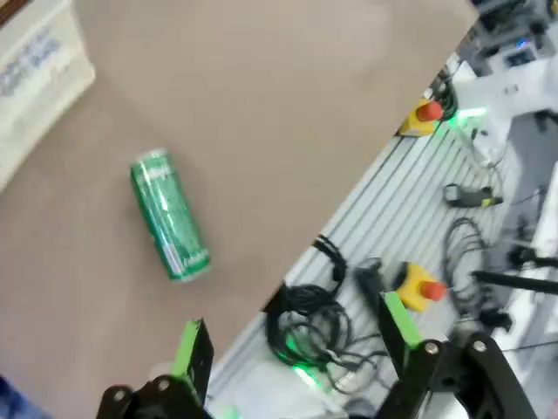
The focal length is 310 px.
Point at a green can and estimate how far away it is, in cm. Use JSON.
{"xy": [153, 176], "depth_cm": 30.5}
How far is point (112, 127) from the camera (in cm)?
33.1
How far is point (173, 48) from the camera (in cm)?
34.9
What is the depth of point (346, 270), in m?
0.59
